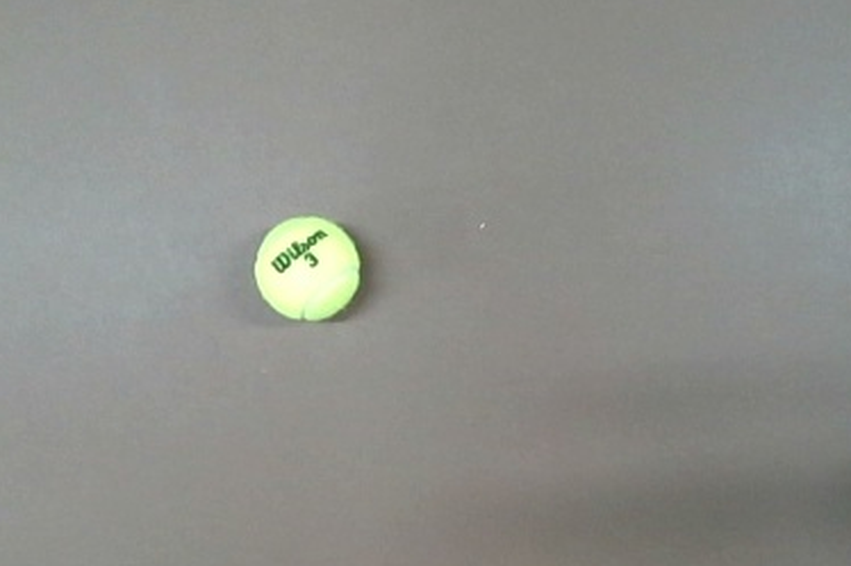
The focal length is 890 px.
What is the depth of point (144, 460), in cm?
64.0
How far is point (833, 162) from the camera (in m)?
0.60
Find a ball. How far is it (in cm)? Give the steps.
Location: (306, 267)
Endpoints: (255, 268), (358, 268)
Span in pixels = 358 − 255 = 103 px
Physical span ≈ 6.6 cm
Distance = focal length × physical span ÷ span in pixels = 890 × 6.6 ÷ 103 = 57.0 cm
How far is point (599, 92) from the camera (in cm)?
60.1
